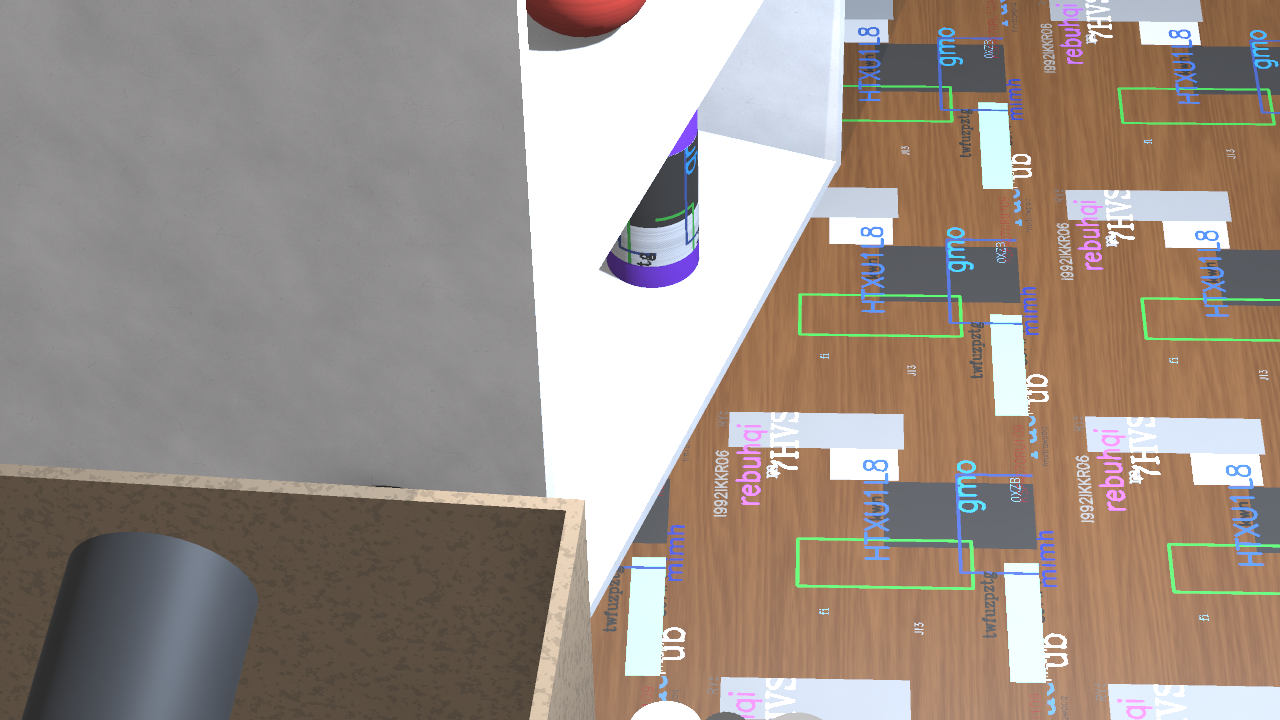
<question>The spot at pixel <386, 642> is how far from the camera?</question>
<answer>1.33 meters.</answer>
<question>The spot at pixel <314, 275> is how far from the camera?</question>
<answer>1.37 meters.</answer>
<question>The spot at pixel <116, 506> is how far from the camera?</question>
<answer>1.29 meters.</answer>
<question>The spot at pixel <505, 240> is how far from the camera?</question>
<answer>1.31 meters.</answer>
<question>The spot at pixel <717, 6> is how far from the camera?</question>
<answer>1.53 meters.</answer>
<question>The spot at pixel <260, 711> is how far from the camera?</question>
<answer>1.37 meters.</answer>
